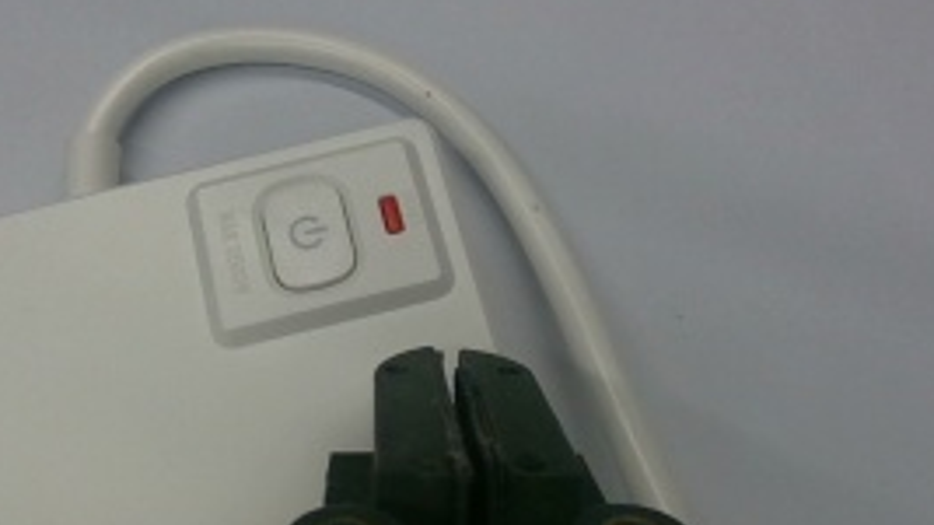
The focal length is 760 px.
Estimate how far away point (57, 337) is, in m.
0.120
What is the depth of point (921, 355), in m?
0.137
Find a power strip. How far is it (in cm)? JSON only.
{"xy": [183, 309], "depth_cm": 12.0}
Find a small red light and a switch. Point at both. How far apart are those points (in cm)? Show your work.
Small red light: pixel (393, 222), depth ≈ 12.0 cm
Switch: pixel (302, 208), depth ≈ 12.1 cm
Offset across the image ≈ 1.5 cm
Depth offset = 12.1 - 12.0 = 0.1 cm
Straight-line distance = sqrt(offset across the image^2 + depth offset^2) = sqrt(1.5^2 + 0.1^2) = 1.5 cm
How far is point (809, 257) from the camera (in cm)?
14.3
